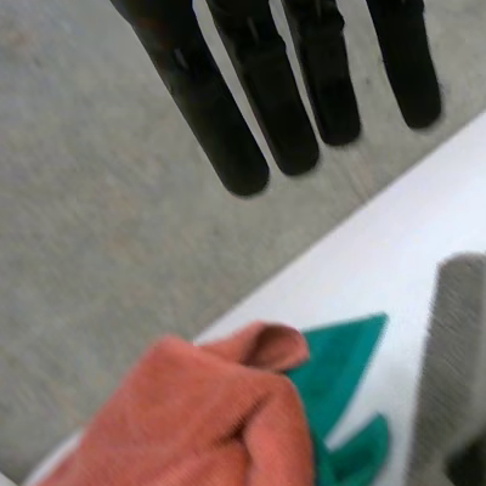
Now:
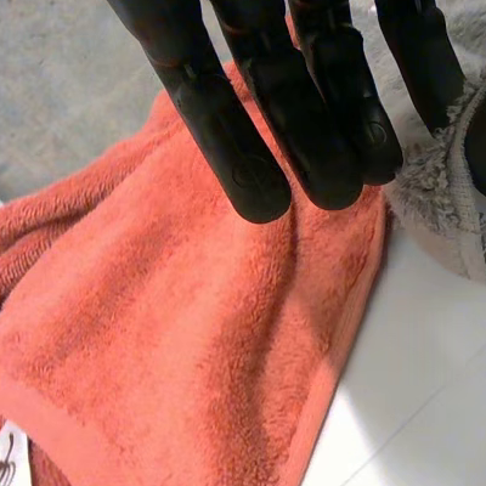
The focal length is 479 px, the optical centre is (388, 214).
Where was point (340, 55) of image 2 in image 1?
moved
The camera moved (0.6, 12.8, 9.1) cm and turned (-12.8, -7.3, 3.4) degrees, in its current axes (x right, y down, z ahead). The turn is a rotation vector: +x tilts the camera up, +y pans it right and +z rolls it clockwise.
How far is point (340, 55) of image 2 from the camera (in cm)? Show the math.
In image 1: it moved, so can't triangulate
Depth by eye ~ 13.5 cm
